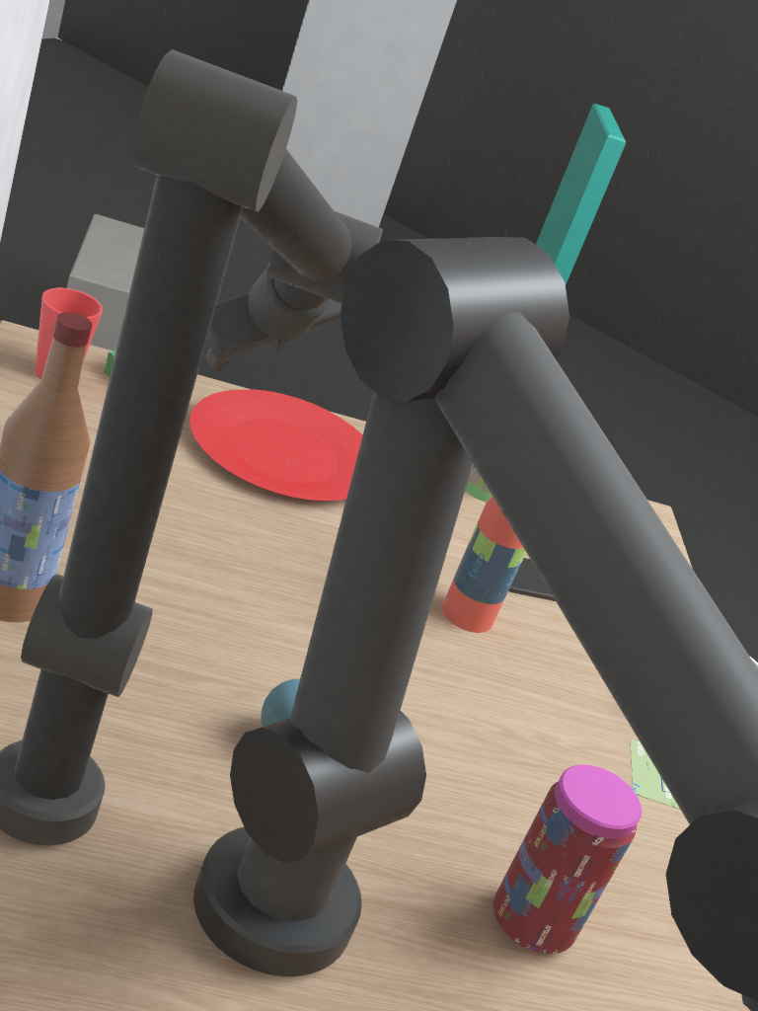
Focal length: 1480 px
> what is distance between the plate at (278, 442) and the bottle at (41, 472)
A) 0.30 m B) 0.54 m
B
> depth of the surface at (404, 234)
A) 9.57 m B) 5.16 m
B
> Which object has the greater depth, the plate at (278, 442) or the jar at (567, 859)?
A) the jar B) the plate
B
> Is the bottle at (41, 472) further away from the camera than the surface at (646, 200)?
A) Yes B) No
B
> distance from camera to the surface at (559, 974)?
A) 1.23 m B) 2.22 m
A
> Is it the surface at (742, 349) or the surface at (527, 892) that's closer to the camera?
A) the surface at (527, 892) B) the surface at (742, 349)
A
